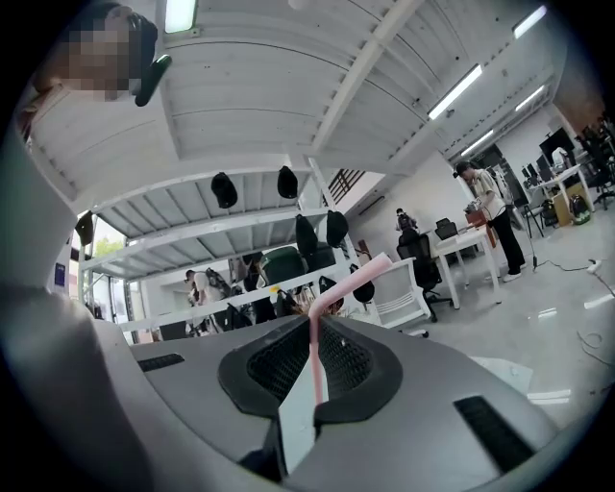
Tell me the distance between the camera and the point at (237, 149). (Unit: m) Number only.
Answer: 1.60
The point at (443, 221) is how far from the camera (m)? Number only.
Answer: 2.71
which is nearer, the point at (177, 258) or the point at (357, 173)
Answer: point at (177, 258)
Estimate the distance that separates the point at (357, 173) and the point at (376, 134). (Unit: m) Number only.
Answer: 1.98
